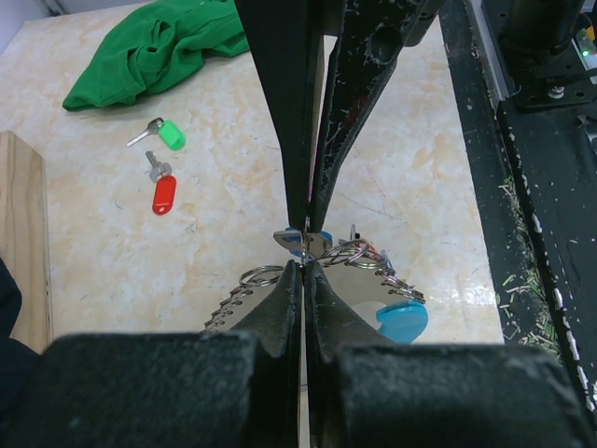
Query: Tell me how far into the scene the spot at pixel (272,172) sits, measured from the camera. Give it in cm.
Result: 37.6 cm.
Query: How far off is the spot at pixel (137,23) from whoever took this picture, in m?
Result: 0.482 m.
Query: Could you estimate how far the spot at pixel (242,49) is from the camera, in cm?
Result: 48.1 cm.
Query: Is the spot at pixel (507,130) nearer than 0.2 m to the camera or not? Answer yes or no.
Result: No.
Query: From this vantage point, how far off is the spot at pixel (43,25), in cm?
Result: 63.9 cm.
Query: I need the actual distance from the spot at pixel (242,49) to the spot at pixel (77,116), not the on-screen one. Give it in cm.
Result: 23.9 cm.
